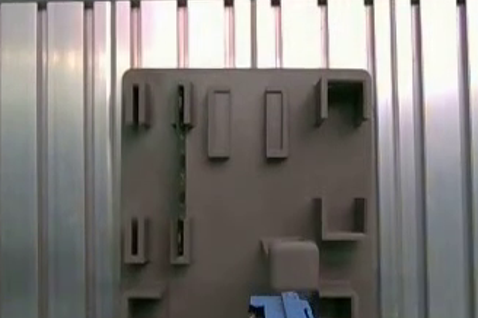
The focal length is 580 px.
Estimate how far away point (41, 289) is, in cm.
47.9
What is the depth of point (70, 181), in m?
0.482
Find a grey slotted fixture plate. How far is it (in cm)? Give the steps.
Pixel: (273, 146)
Edge pixels: (121, 201), (375, 201)
Size in the image = 375 - 121 = 254 px
Physical size ≈ 20.4 cm
Distance from the camera = focal length * physical size / size in the image = 580 * 20.4 / 254 = 46.6 cm
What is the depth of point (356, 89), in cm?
46.1
